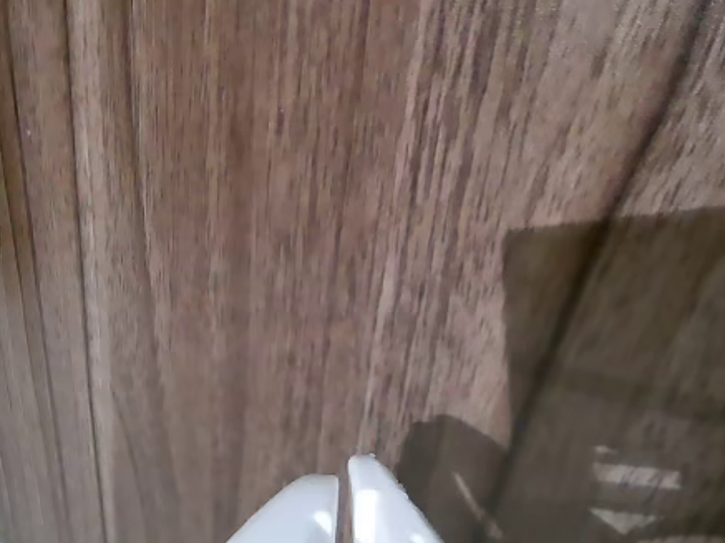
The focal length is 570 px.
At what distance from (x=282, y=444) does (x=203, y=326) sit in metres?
0.040

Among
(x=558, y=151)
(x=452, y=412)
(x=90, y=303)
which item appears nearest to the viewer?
(x=558, y=151)

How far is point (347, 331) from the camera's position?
136mm

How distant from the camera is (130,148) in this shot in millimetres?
153

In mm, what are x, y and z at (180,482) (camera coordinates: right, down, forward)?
(-62, 72, 190)

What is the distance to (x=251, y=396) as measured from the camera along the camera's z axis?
0.521 ft

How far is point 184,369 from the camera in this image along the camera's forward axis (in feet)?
0.558

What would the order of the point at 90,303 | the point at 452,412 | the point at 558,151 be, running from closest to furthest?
the point at 558,151 → the point at 452,412 → the point at 90,303

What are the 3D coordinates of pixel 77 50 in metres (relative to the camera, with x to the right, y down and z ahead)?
(-0.080, -0.062, 0.152)

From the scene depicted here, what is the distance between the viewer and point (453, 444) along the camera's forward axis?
13.1 cm

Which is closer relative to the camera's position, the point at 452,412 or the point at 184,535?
the point at 452,412

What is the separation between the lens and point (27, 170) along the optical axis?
18.0 centimetres

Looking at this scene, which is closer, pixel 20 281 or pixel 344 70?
pixel 344 70

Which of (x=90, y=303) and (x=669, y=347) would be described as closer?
(x=669, y=347)

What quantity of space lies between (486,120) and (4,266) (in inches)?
7.50

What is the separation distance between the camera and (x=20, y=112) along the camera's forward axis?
0.173 m

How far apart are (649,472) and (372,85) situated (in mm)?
87

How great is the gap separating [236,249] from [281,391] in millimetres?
40

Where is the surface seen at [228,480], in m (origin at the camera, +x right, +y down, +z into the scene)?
(-0.042, 0.065, 0.176)

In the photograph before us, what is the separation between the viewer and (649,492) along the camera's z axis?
114 mm

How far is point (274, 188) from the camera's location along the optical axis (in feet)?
0.437

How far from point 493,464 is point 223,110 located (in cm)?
10.0

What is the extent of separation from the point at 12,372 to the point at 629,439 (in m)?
0.230
